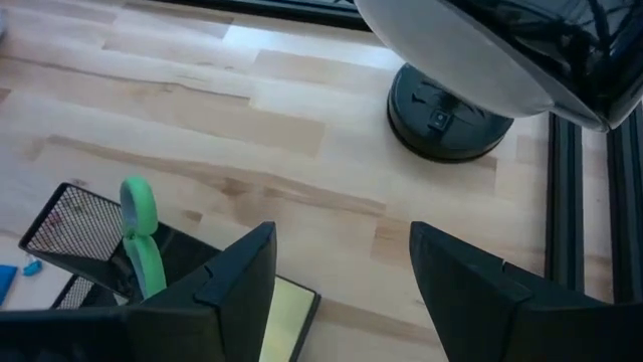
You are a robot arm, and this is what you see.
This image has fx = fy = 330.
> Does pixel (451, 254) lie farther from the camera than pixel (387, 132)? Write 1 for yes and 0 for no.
0
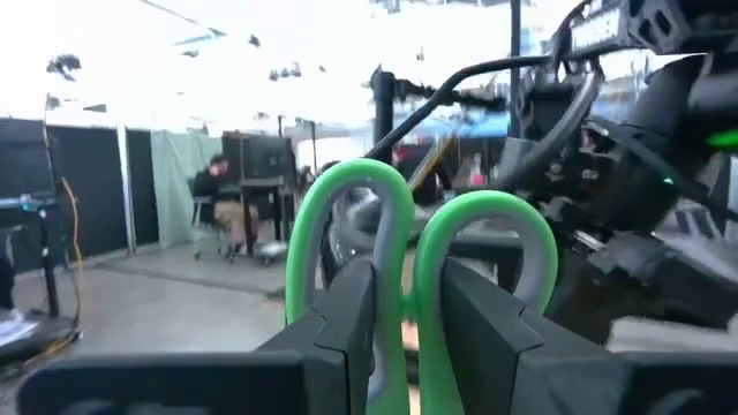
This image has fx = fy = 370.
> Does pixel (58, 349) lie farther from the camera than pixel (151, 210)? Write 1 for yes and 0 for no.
0
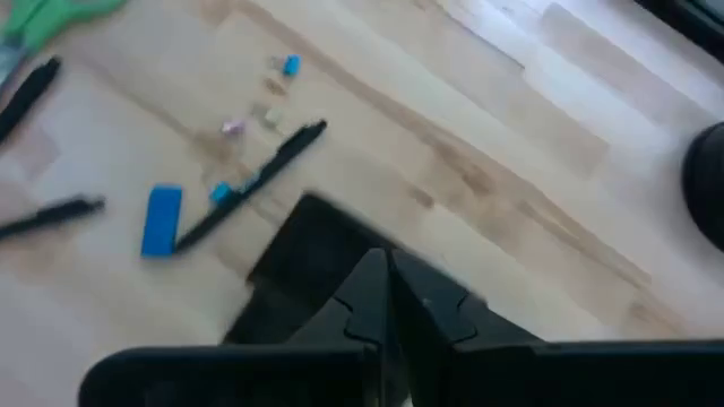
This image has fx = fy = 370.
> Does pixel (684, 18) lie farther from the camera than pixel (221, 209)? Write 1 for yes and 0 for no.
1
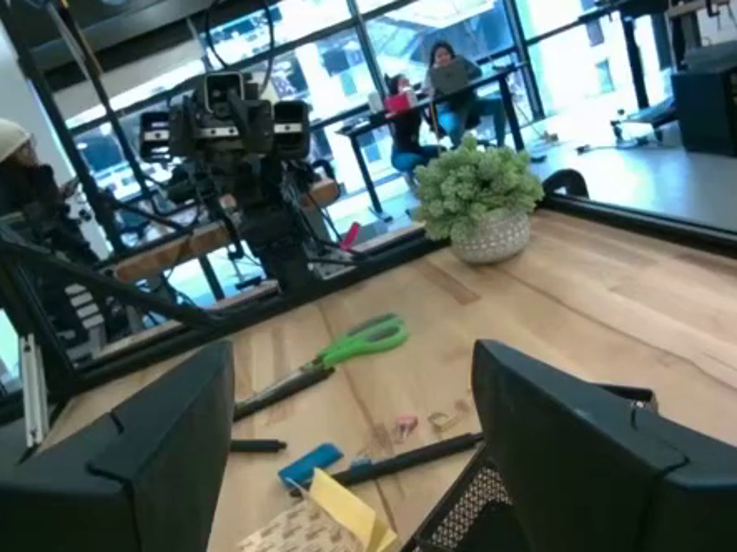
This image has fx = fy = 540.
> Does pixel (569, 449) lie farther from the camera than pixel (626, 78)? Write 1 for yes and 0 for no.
0
